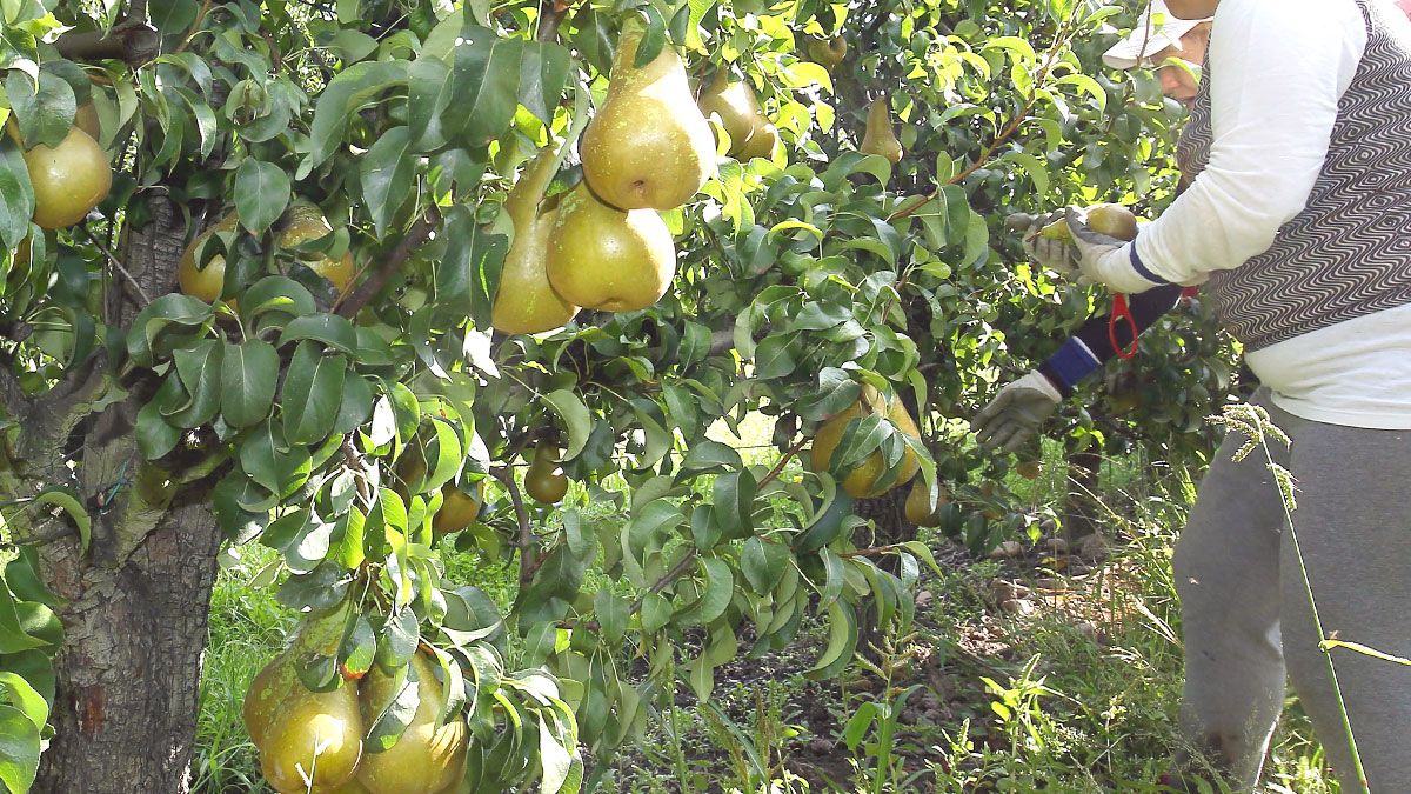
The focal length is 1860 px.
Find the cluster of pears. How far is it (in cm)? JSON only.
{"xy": [607, 202], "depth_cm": 120.3}
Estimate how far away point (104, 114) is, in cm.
123.0
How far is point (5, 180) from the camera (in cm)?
108.0
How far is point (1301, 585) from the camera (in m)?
1.657
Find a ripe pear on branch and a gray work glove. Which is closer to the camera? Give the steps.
Ripe pear on branch: at (648, 133), depth ≈ 115.9 cm
Gray work glove: at (1103, 258), depth ≈ 187.0 cm
Comparison: 115.9 < 187.0
Closer: ripe pear on branch
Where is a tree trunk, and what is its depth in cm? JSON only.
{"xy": [129, 660], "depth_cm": 152.0}
